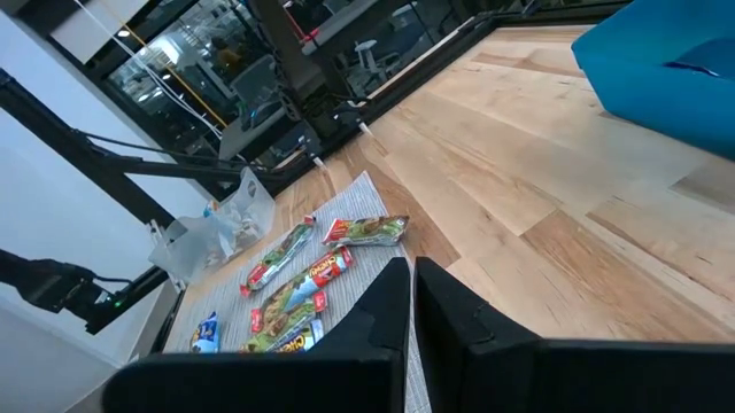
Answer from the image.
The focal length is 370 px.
**depth of the spot at 319,126
A) 55.1 in
B) 26.7 in**
B)

**depth of the spot at 605,221
A) 17.1 in
B) 9.7 in**
B)

**depth of the spot at 300,272
A) 8.5 in
B) 17.4 in
C) 73.5 in
D) 35.8 in**
B)

